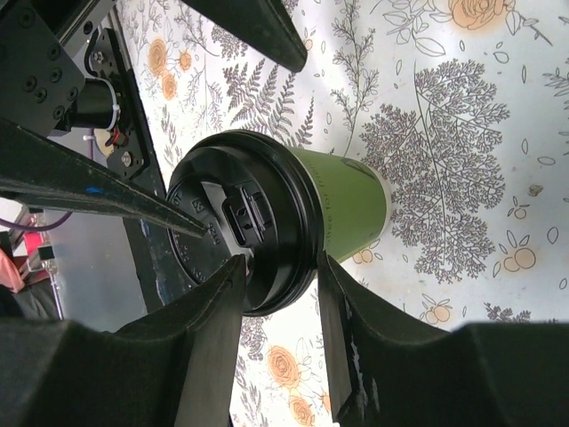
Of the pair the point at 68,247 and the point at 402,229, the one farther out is the point at 68,247.
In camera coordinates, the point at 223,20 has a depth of 16.1 centimetres.
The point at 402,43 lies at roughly 21.7 centimetres from the camera.
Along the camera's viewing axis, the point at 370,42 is 23.0 centimetres out.
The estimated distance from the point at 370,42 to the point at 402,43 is 2.3 centimetres.
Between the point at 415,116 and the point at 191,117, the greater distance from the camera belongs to the point at 191,117.
